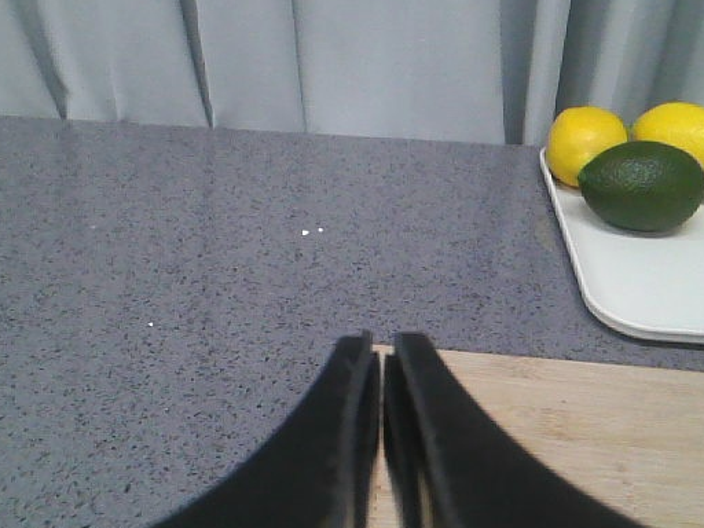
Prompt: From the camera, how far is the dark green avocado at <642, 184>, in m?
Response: 0.45 meters

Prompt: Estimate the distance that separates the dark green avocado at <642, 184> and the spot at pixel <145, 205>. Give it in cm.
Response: 36 centimeters

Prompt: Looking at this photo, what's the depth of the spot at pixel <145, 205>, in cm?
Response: 52 centimeters

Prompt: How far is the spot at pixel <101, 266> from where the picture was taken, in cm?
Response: 45 centimeters

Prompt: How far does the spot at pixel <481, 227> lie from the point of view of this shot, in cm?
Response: 50 centimeters

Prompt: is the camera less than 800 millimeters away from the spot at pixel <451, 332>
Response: Yes

